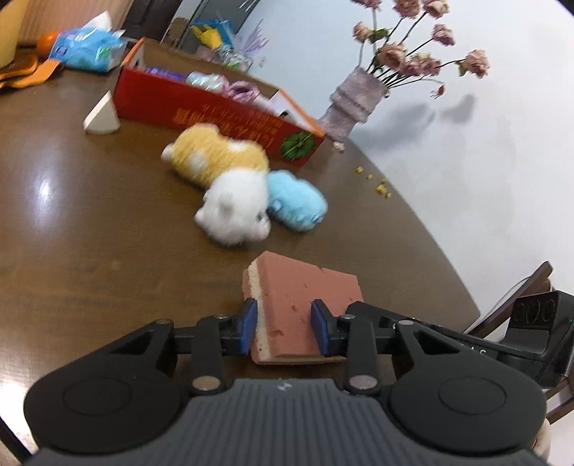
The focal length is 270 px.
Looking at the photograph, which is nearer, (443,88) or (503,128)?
(503,128)

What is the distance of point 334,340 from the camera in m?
0.103

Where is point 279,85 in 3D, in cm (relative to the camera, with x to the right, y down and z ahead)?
(-4.1, -95.7, 147.4)

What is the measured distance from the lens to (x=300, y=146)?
1.350 ft

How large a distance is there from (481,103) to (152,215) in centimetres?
88.0

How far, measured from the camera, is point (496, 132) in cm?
53.9

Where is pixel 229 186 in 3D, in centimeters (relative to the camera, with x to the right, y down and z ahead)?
(-4.7, -4.4, 21.7)

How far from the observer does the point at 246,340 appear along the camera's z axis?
0.104 metres

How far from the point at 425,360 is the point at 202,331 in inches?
2.95

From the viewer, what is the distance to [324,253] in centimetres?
31.4

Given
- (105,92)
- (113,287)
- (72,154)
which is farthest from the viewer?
(105,92)

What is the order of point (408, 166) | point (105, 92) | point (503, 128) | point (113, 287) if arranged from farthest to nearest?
point (408, 166), point (503, 128), point (105, 92), point (113, 287)

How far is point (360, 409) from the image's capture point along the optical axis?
4.9 centimetres

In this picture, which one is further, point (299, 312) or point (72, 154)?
point (72, 154)

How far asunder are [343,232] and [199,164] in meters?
0.227

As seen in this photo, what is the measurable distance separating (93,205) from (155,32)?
4.785 metres

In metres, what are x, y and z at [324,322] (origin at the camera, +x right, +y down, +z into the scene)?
(0.018, 0.038, 0.118)

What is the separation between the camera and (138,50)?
28.8 cm

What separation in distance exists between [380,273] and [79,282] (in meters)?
0.352

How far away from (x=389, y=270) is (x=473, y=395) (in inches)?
14.05

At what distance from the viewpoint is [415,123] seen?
2.503 ft

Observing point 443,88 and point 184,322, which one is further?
point 443,88

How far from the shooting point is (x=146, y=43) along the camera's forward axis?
0.336 m
